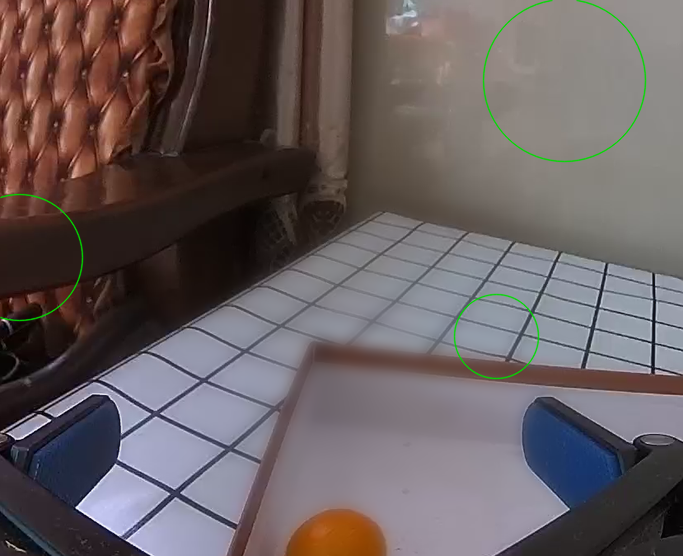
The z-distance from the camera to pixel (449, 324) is 41.8 cm.
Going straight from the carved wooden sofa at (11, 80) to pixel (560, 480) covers 68.2 cm.
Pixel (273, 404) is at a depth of 31.8 cm.
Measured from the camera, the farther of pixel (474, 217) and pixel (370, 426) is pixel (474, 217).
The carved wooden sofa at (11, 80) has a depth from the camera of 59.4 cm.
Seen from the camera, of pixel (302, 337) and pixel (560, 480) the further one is pixel (302, 337).
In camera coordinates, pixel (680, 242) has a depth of 54.6 cm.
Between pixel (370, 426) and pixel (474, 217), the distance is 39.4 cm.
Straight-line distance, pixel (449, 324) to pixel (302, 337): 10.2 cm.
